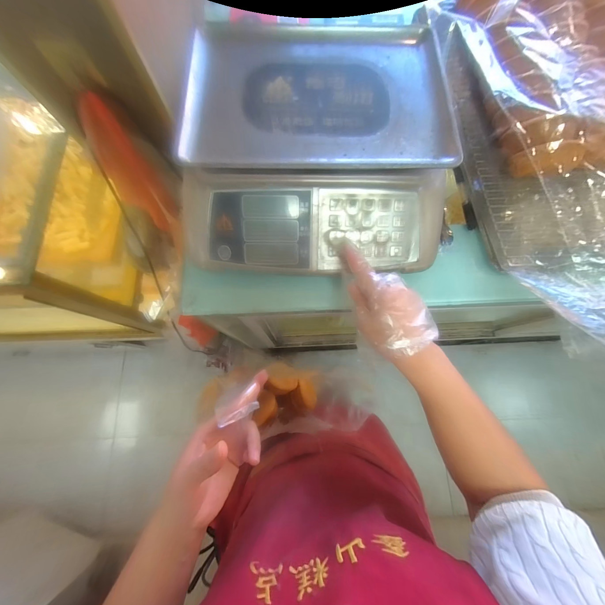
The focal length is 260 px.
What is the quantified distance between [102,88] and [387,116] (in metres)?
0.400

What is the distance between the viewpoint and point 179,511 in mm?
232

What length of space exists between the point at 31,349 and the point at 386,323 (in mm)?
1478

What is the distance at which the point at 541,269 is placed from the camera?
31.5 centimetres

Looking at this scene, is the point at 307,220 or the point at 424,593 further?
the point at 307,220

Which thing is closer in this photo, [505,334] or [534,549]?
[534,549]

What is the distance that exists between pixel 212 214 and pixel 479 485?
43.5cm

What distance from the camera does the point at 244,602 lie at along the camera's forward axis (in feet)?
0.663

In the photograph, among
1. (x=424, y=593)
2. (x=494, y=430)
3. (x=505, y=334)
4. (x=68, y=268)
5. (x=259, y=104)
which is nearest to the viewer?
(x=424, y=593)

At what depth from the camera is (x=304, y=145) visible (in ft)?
1.045

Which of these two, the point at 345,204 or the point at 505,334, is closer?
the point at 345,204

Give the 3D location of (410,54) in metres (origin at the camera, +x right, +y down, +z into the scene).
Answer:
(0.144, -0.333, 0.350)

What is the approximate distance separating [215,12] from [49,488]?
163.0 centimetres

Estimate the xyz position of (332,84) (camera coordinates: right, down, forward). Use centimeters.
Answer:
(4.0, -28.7, 34.3)

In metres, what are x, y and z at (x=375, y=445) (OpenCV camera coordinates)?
(0.143, 0.281, 0.513)

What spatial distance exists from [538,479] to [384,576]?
20.4cm

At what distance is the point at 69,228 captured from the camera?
645 mm

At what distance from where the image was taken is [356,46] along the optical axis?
0.356m

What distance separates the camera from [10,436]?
1120 millimetres

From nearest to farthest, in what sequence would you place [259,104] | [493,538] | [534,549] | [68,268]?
[534,549]
[493,538]
[259,104]
[68,268]

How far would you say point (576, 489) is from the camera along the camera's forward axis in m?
1.081

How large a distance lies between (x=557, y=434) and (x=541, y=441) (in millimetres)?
71

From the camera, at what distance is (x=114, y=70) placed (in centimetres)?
37.0
